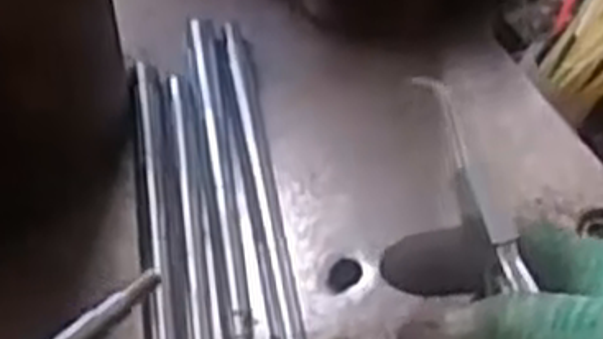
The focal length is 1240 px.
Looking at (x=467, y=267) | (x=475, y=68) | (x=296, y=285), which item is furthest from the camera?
(x=475, y=68)

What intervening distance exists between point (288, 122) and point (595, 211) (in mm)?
130

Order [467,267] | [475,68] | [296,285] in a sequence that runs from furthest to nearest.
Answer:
[475,68], [296,285], [467,267]

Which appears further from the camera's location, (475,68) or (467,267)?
(475,68)

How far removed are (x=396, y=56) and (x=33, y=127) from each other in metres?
0.156

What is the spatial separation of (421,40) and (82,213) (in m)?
0.161

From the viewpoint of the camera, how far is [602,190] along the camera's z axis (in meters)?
0.493

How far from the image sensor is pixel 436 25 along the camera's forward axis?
1.781 feet

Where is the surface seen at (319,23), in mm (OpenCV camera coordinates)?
(8, -63, 549)

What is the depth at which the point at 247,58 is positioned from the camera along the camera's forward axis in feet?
1.729

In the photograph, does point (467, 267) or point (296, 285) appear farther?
point (296, 285)

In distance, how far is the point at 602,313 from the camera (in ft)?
1.032

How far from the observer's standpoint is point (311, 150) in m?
0.508

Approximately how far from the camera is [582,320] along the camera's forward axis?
1.035 ft

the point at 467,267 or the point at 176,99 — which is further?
the point at 176,99

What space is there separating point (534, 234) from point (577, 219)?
124mm

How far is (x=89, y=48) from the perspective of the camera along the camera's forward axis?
49.0 cm

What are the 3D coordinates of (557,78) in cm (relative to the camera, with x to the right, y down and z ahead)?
(12.7, -4.5, 61.1)

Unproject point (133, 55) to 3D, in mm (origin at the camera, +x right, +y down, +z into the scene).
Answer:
(-70, -48, 539)

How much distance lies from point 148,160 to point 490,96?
14.5 centimetres

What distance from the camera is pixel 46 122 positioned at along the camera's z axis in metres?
0.489

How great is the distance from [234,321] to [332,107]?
11.4cm

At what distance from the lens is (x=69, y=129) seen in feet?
1.618
